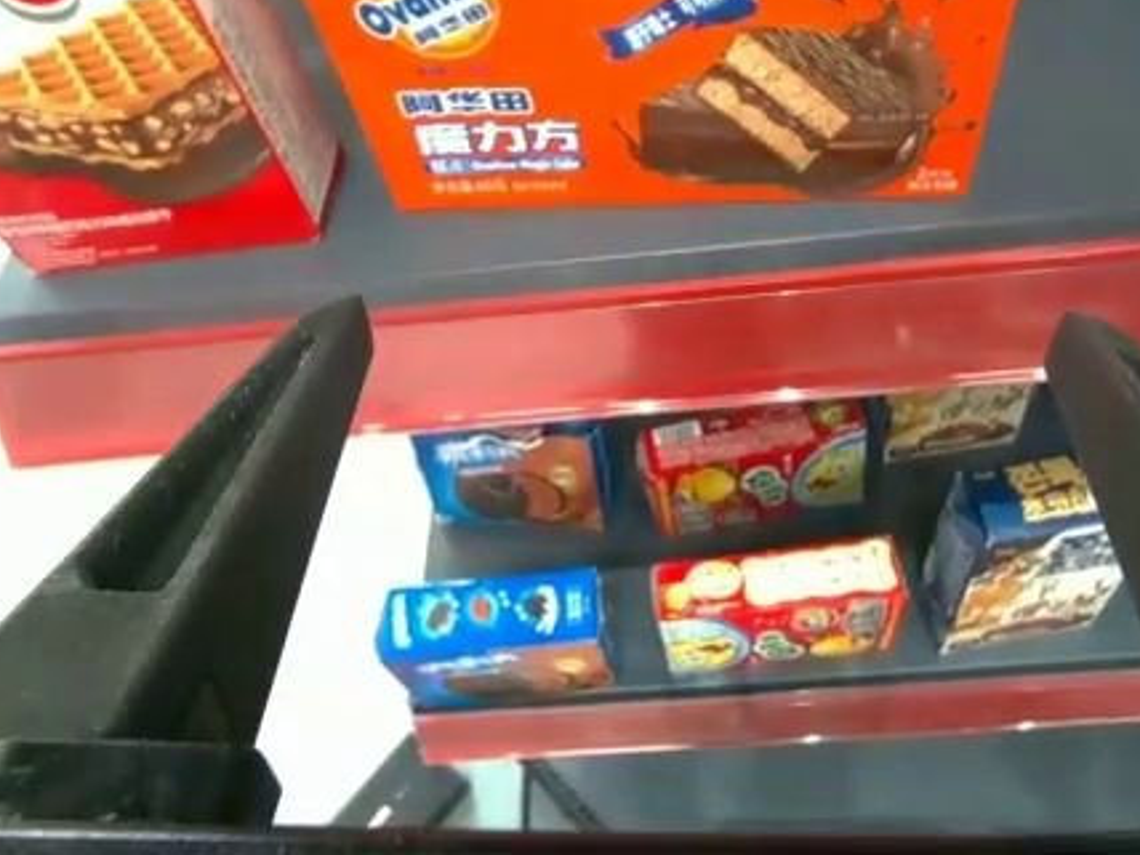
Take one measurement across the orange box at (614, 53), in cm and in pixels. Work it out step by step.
True span ≈ 16.8 cm
Edge pixels: (331, 53), (1000, 53)
Span in the image = 1000 − 331 = 669 px
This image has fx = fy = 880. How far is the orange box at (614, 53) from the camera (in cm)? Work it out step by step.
Distance from the camera = focal length × true span / span in the image = 880 × 16.8 / 669 = 22.1 cm
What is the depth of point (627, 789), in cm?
86.7
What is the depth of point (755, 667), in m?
0.566
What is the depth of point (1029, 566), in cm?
48.5
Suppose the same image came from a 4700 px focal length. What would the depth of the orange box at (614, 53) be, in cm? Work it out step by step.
Distance from the camera = focal length × true span / span in the image = 4700 × 16.8 / 669 = 118.0 cm
